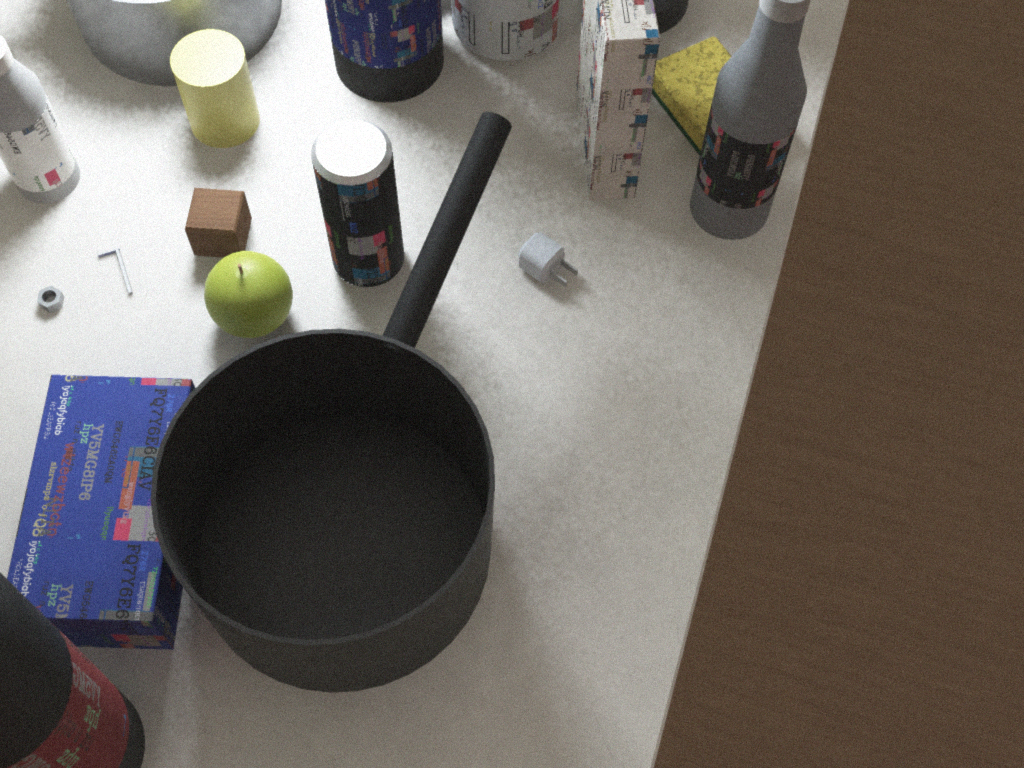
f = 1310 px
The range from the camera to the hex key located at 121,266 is 96.3 centimeters.
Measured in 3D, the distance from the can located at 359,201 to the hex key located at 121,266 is 21.5 centimeters.
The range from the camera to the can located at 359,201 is 86.1 centimeters.
